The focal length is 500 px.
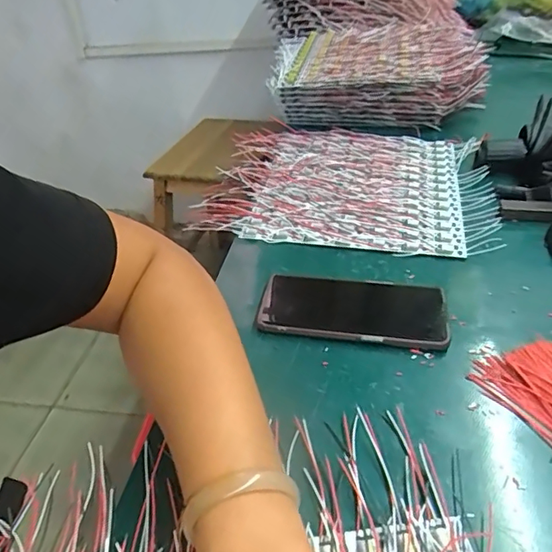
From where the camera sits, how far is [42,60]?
4.975 ft

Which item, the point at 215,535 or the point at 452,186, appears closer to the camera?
the point at 215,535

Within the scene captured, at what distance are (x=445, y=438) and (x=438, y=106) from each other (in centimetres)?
54.1

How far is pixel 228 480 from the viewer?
0.25 metres

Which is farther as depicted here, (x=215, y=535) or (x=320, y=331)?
(x=320, y=331)

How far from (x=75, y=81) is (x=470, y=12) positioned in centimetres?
113.9

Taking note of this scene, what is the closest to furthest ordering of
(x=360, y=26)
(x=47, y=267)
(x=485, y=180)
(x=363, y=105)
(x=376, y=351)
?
(x=47, y=267)
(x=376, y=351)
(x=485, y=180)
(x=363, y=105)
(x=360, y=26)

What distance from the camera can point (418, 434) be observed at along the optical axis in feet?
1.16

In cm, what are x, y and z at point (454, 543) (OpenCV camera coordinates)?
(10.3, 15.5, 28.8)

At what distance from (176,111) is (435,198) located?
43.76 inches

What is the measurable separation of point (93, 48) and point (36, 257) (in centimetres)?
142.6

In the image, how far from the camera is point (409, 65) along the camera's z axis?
29.51 inches

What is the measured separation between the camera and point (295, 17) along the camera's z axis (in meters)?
1.09

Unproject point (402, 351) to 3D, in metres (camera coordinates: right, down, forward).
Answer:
(0.105, 0.063, 0.415)

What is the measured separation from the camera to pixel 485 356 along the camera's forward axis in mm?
405

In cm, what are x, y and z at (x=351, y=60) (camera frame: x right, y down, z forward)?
(12.2, -34.7, 80.3)

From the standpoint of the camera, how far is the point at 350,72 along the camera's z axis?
2.554ft

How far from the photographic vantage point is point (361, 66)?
777 millimetres

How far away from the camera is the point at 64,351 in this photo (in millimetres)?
1375

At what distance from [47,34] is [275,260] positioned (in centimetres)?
135.0

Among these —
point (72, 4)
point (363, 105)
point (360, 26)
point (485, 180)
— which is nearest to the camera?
point (485, 180)

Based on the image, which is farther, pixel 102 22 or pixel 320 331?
pixel 102 22

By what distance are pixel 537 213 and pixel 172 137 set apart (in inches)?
48.81
